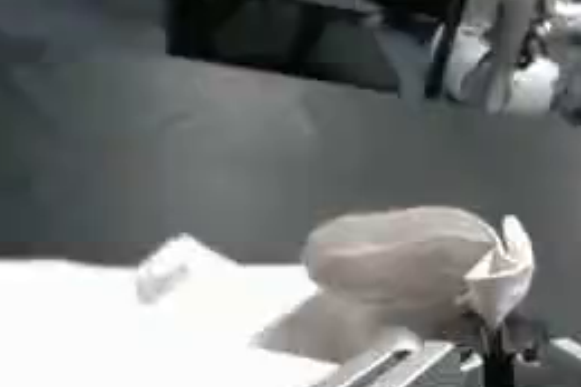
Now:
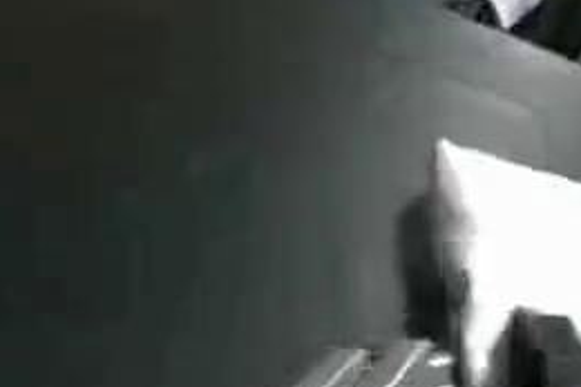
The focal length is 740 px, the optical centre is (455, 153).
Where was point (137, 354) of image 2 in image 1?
out of view
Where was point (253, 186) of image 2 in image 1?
out of view
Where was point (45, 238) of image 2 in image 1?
out of view
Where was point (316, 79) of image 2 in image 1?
out of view
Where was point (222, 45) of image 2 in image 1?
out of view
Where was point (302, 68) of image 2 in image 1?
out of view
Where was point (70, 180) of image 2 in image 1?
out of view
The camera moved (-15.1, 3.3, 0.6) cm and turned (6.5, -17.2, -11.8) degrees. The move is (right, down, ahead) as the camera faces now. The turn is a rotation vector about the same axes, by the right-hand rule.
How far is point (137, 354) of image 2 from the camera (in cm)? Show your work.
Same point in image 1: out of view, so can't triangulate
Depth by eye ≈ 18.2 cm
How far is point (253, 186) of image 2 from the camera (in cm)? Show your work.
Same point in image 1: out of view, so can't triangulate
Depth by eye ≈ 26.5 cm
